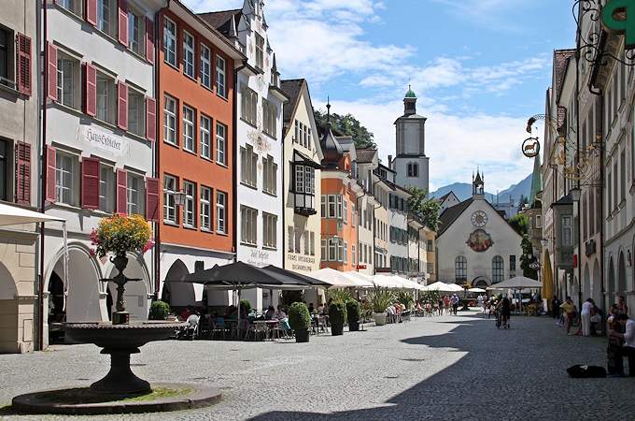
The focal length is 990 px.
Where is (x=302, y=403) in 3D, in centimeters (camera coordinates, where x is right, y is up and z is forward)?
(-22, -279, 1441)

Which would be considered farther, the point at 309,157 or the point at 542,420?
the point at 309,157

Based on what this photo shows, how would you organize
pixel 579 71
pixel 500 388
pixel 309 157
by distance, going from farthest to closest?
pixel 309 157
pixel 579 71
pixel 500 388

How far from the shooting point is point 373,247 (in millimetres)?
78125

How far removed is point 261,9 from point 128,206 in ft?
62.5

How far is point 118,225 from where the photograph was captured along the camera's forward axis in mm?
16922

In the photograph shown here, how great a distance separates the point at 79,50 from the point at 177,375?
13829mm

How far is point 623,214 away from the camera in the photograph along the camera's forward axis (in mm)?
31016

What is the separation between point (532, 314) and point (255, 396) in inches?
2313

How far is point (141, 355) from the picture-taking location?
25.0 meters

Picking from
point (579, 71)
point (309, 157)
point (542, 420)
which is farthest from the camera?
point (309, 157)

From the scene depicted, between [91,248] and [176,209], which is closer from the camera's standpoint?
[91,248]

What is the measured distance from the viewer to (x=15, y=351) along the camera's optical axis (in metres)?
25.8

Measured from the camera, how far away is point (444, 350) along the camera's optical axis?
92.6ft

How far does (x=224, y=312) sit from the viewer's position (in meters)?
41.8

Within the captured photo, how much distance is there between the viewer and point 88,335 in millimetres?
14164

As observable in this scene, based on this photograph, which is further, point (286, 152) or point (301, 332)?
point (286, 152)

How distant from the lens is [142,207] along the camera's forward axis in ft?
113

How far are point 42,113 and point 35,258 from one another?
13.1ft

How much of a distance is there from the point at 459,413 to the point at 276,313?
24.0 meters

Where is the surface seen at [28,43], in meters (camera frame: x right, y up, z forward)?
(-7.67, 4.43, 26.41)

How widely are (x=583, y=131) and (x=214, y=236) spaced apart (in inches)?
694

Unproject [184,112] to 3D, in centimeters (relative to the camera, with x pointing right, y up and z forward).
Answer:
(-517, 379, 3866)
